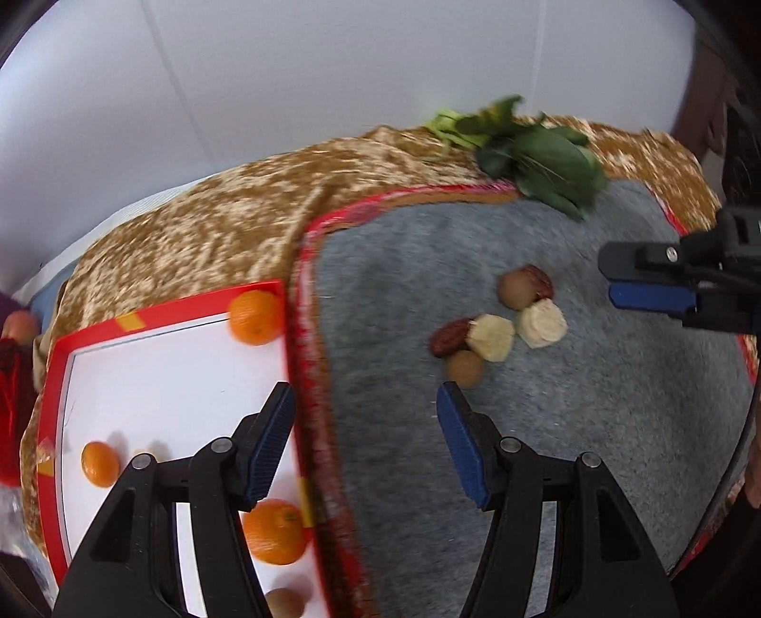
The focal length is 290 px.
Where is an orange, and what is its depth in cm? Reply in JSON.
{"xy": [255, 312], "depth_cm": 15.9}
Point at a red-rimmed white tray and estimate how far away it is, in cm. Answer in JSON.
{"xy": [162, 381], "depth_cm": 16.7}
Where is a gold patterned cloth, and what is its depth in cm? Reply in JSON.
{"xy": [236, 228], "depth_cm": 22.5}
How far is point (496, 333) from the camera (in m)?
0.151
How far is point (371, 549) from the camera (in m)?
0.108
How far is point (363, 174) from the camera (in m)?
0.228
